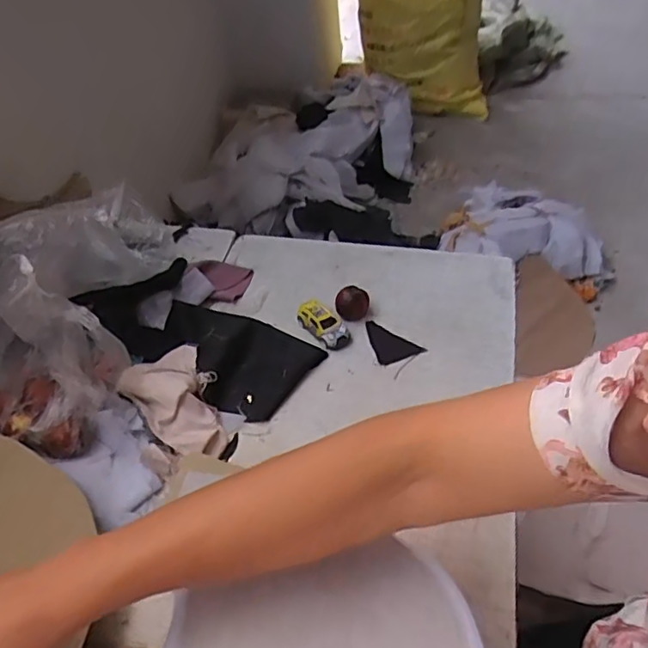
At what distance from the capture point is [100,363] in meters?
0.522

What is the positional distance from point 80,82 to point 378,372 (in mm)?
1197

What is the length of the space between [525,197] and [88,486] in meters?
1.075

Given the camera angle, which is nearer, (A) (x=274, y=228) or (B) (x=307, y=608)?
(B) (x=307, y=608)

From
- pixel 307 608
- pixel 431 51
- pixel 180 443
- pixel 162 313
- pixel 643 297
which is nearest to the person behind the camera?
pixel 307 608

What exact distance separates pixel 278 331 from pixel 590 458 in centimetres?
38.7

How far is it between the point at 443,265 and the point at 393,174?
94.2cm

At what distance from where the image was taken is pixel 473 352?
0.579 m

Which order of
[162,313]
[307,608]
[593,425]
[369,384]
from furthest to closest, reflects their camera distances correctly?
[162,313], [369,384], [307,608], [593,425]

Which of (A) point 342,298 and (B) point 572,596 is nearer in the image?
(A) point 342,298

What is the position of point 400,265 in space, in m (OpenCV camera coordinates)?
(0.088, -0.067, 0.657)

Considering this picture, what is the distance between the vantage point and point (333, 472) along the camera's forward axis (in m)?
0.318

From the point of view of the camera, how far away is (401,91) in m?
1.530

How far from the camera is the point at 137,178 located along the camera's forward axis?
1.540 meters

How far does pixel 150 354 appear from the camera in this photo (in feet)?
1.946

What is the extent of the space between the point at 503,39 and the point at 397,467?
72.29 inches

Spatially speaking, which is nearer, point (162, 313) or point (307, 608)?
point (307, 608)

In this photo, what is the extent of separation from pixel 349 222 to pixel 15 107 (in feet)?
3.041

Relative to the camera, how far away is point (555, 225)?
114.5 cm

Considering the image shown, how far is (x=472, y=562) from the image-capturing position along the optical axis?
17.09 inches

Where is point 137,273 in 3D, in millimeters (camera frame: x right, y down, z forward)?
(-179, -48, 553)

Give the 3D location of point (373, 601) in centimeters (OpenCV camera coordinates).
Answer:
(3.0, 16.6, 34.6)

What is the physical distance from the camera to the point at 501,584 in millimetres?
419
